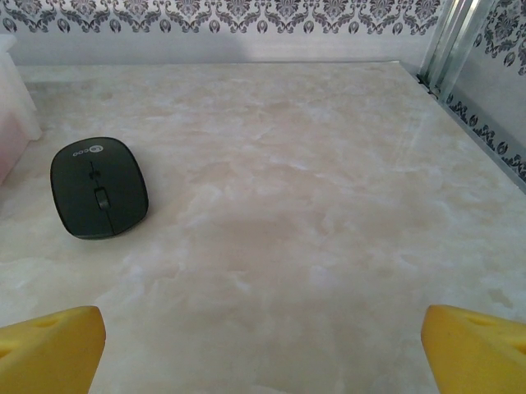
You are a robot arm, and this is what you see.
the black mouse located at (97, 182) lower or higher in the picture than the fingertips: higher
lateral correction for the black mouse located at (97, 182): left
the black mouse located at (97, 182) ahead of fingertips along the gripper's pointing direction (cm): 13.1
